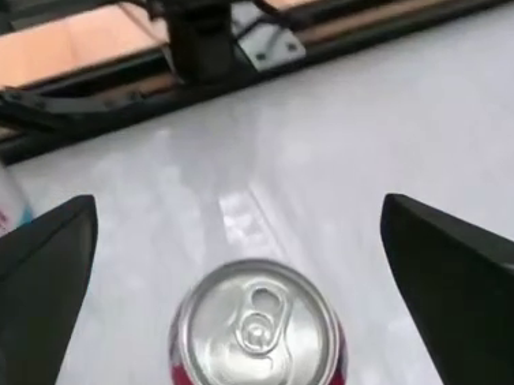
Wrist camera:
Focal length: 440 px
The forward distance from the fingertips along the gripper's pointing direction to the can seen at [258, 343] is 0.022 metres.
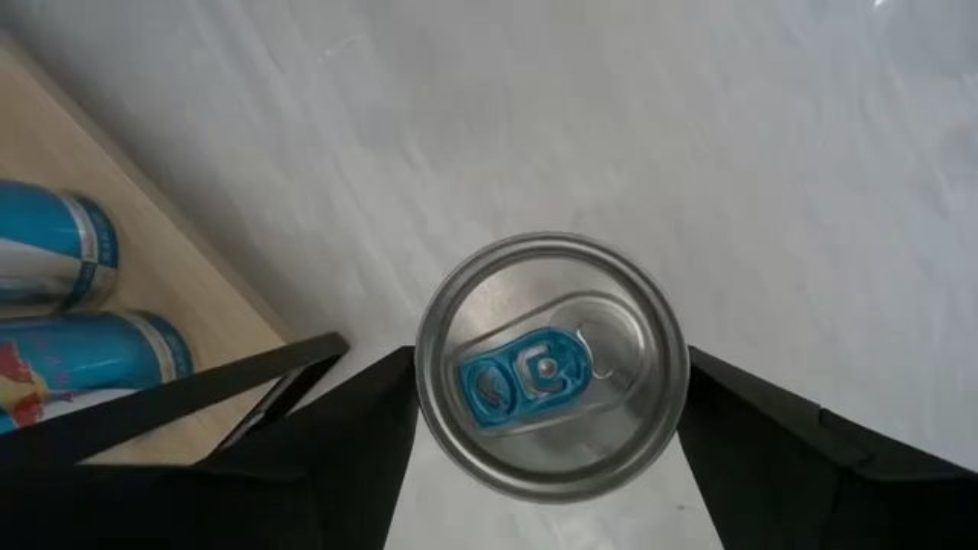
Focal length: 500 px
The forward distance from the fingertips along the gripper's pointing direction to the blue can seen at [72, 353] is 0.038 metres.
